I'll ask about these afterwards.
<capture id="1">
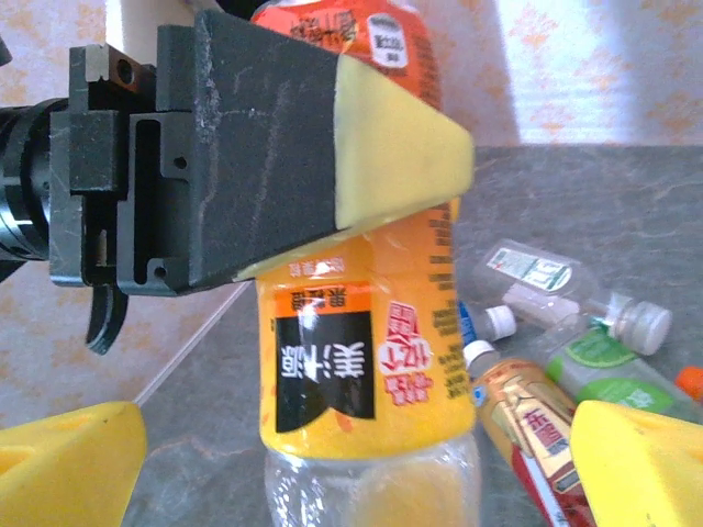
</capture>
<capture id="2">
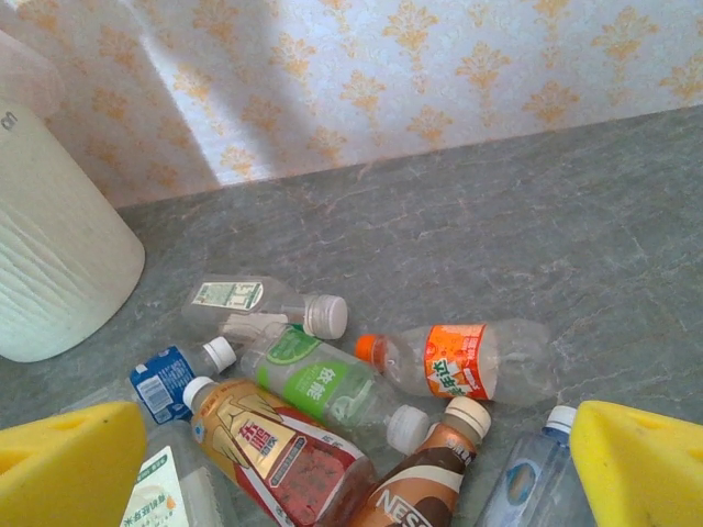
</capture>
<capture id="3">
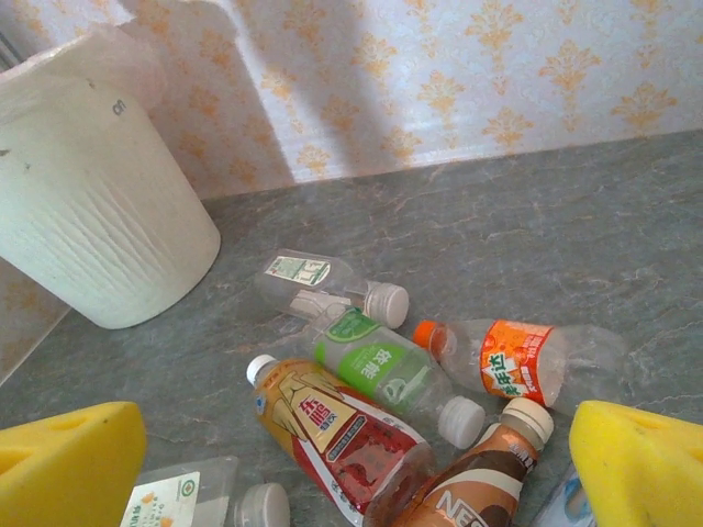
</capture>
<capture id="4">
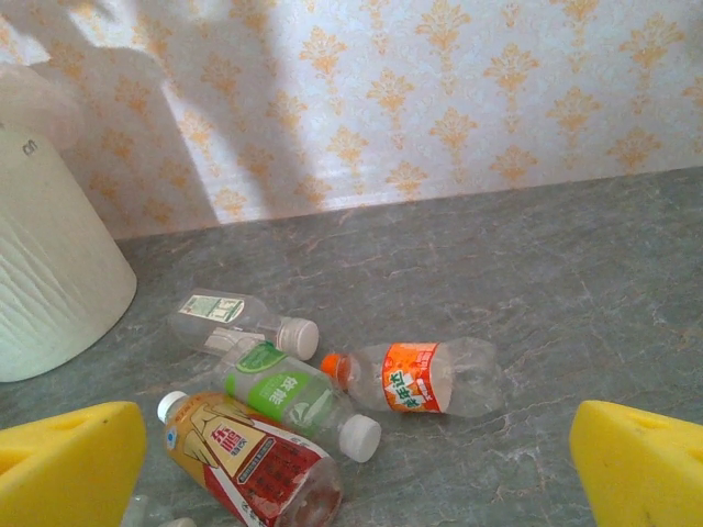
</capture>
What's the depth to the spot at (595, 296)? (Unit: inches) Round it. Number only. 16
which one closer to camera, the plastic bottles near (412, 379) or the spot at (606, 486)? spot at (606, 486)
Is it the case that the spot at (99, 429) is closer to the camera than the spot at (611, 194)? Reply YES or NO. YES.
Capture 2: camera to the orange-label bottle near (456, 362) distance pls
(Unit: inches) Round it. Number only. 12
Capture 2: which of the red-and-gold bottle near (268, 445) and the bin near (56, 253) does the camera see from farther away bin
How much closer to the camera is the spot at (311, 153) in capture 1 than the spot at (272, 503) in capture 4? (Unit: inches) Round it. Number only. 7
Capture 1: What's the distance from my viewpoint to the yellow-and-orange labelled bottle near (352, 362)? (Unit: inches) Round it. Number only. 4
